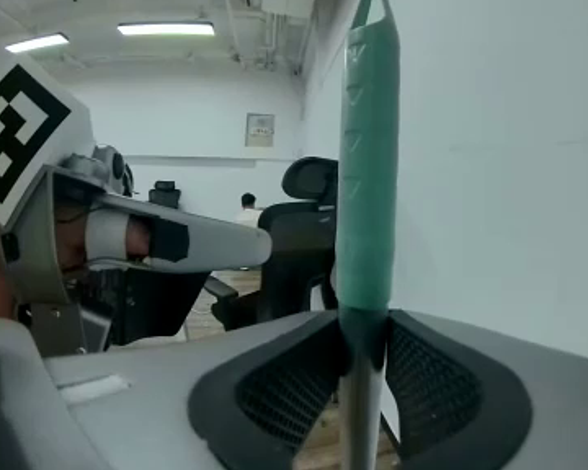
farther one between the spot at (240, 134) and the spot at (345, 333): The spot at (240, 134).
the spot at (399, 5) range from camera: 2 feet.
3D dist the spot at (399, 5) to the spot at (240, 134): 13 feet.
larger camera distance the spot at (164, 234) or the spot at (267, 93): The spot at (267, 93).
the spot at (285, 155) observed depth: 14 feet.
